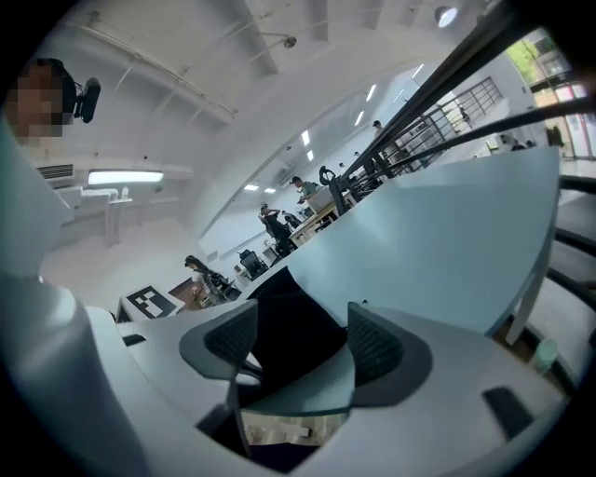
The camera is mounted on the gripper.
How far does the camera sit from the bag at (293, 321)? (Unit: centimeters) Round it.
25 cm
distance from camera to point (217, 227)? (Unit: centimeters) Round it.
412 cm
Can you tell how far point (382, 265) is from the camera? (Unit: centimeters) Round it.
22 cm
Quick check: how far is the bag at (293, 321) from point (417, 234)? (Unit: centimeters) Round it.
29 cm
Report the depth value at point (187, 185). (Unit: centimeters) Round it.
281 cm
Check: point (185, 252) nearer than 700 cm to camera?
yes
